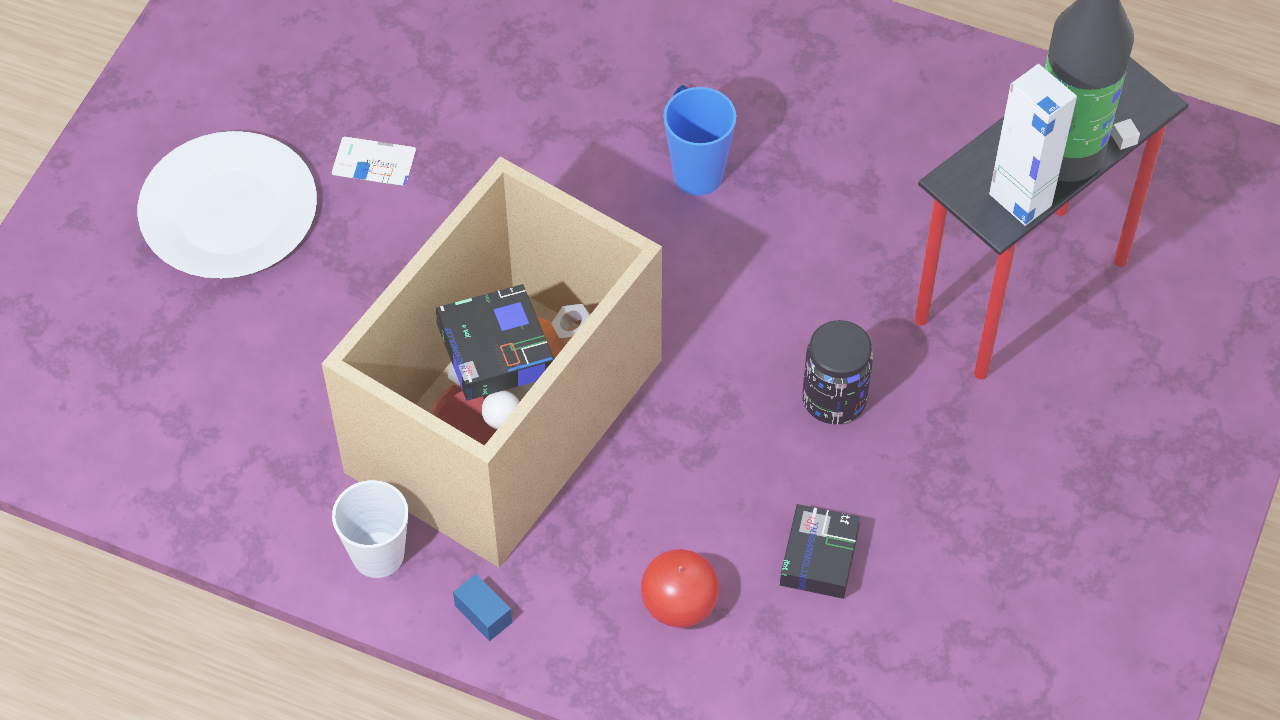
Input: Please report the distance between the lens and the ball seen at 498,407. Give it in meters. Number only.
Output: 2.59
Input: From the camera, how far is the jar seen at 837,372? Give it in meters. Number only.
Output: 2.66
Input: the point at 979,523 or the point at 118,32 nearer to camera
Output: point at 979,523
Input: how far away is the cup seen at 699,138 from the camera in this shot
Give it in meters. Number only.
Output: 2.91
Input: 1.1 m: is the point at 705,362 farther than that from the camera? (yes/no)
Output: Yes.
